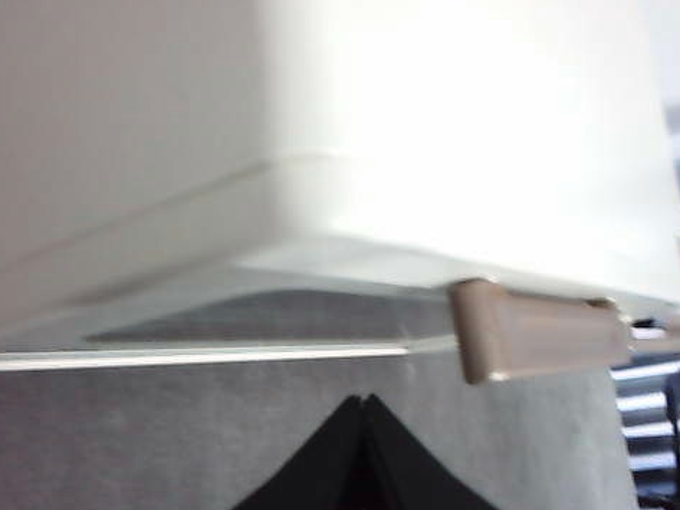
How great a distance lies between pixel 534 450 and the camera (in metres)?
0.647

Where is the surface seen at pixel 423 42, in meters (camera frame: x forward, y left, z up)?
(0.144, -0.018, 0.046)

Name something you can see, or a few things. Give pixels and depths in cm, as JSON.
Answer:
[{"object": "beige handle", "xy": [538, 344], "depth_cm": 18.9}]

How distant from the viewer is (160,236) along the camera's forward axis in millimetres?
120

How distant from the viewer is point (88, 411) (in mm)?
283

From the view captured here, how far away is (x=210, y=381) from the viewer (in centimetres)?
33.9

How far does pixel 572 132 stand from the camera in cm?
22.2

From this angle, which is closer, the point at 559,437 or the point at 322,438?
the point at 322,438

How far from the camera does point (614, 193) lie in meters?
0.251

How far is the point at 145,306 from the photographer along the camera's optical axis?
147 mm

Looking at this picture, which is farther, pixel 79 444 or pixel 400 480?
pixel 79 444

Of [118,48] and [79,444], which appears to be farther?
[79,444]

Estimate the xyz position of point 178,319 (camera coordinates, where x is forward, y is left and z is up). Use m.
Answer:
(0.180, 0.044, -0.018)

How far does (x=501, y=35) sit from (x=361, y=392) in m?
0.300

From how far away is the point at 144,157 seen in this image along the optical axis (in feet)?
0.404

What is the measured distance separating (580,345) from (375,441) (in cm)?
13.6

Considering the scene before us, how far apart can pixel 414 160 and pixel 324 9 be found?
0.033 meters

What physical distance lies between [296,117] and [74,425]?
0.218 metres
